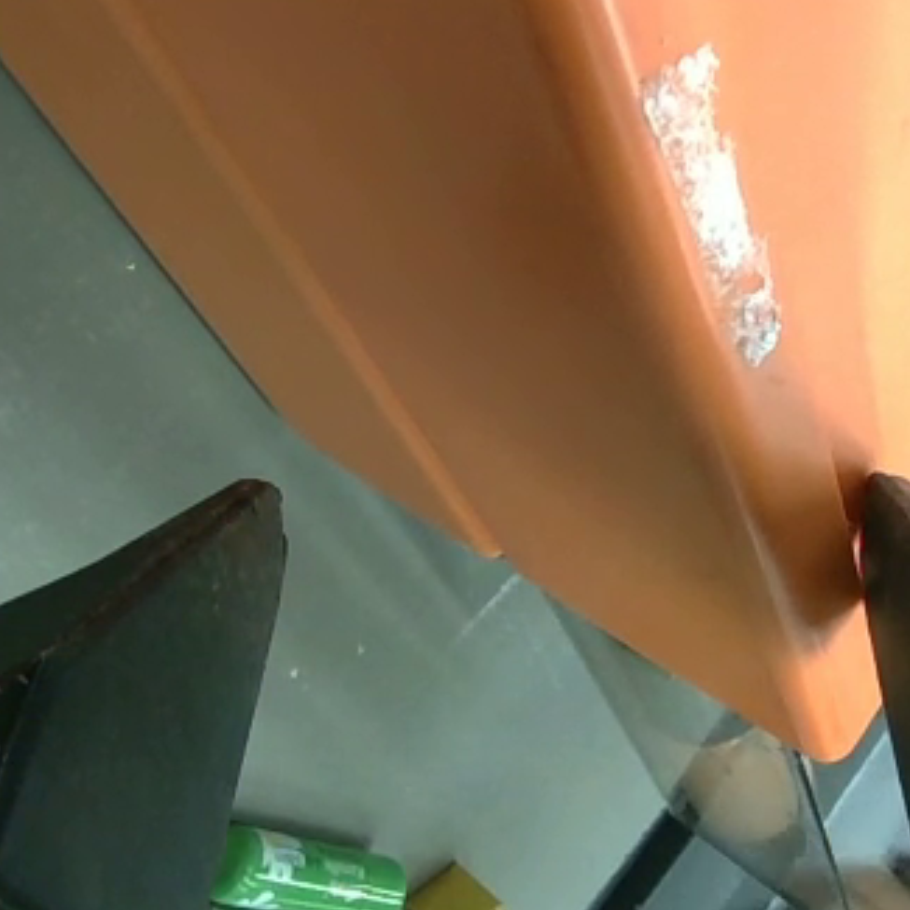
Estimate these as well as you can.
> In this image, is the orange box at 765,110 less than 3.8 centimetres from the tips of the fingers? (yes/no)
no
